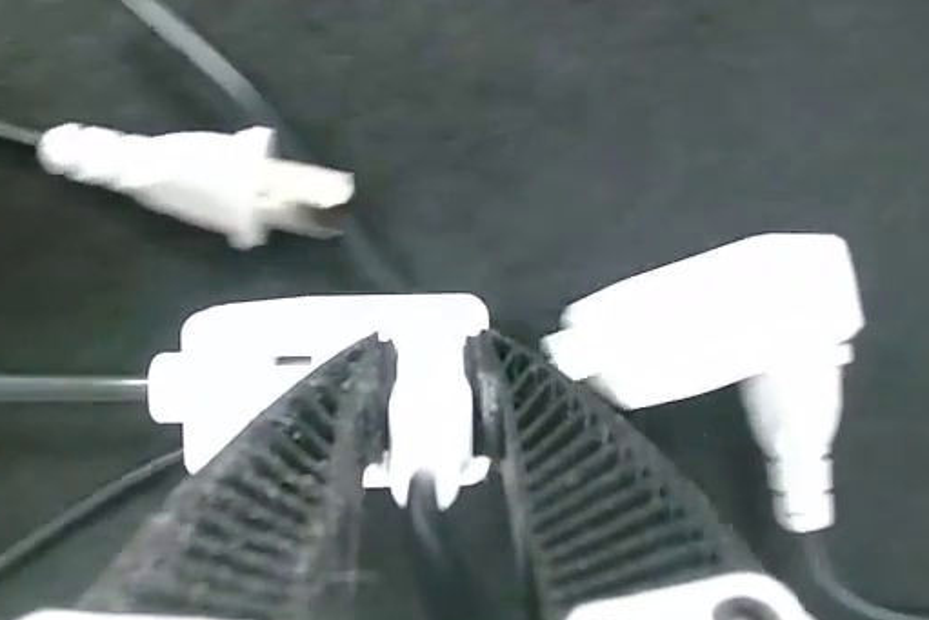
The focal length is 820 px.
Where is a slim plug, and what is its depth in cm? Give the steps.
Pixel: (191, 170)
Opposite edges: (96, 185), (353, 188)
Apparent span = √((353 − 96)² + (188 − 185)²) = 257 px
Real span ≈ 5.0 cm
Distance = focal length × real span / apparent span = 820 × 5.0 / 257 = 16.0 cm
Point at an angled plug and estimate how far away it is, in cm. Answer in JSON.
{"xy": [719, 319], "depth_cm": 15.8}
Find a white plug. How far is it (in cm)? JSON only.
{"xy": [431, 417], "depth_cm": 12.2}
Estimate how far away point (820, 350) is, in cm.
16.2
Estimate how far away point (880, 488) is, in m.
0.192
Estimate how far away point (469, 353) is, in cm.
12.9
